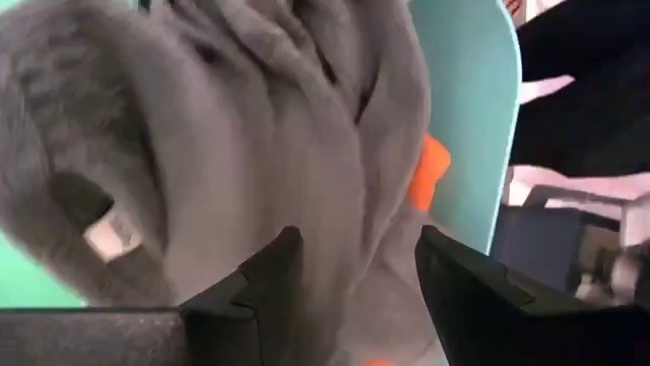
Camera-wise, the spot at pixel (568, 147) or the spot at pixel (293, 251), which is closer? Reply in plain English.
I'd say the spot at pixel (293, 251).
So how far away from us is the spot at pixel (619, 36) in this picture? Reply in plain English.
It's 55.8cm away.
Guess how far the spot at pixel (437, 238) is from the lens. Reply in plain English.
It's 9.2cm away.
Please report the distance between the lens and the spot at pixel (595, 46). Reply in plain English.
Approximately 59.1cm.
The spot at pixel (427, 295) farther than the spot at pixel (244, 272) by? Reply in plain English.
Looks like 2.3cm.
